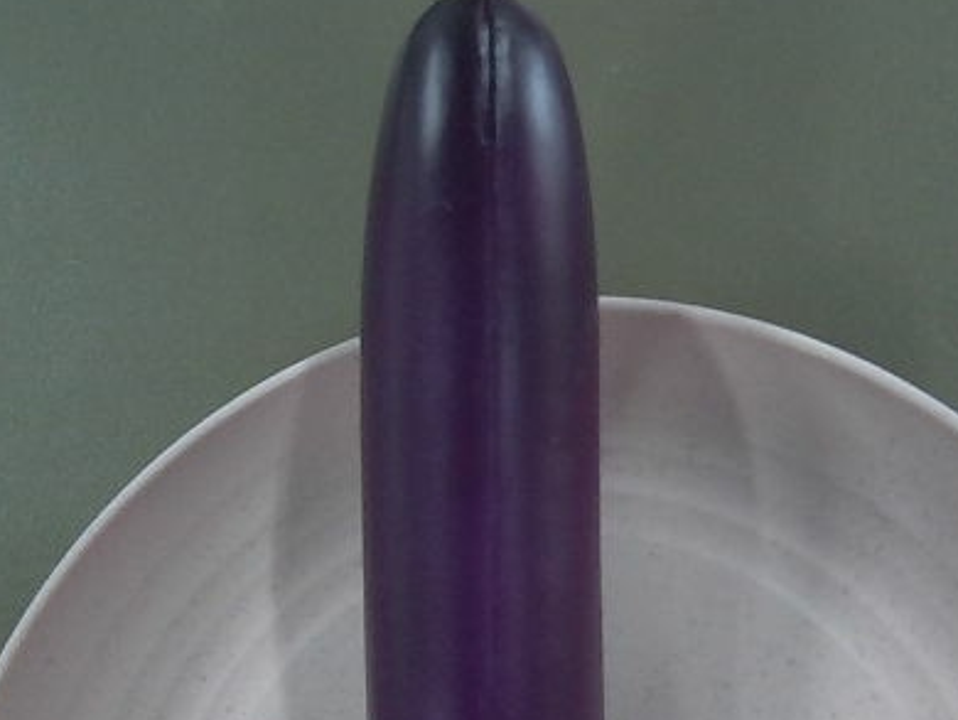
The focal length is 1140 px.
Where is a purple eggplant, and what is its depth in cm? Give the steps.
Pixel: (480, 271)
Edge pixels: (365, 511), (599, 507)
Size in the image = √((599 − 365)² + (511 − 507)²) = 234 px
Actual size ≈ 3.8 cm
Distance = focal length × actual size ÷ size in the image = 1140 × 3.8 ÷ 234 = 18.5 cm
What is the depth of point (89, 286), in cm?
27.4
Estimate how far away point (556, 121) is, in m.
0.185
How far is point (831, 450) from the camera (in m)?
0.214
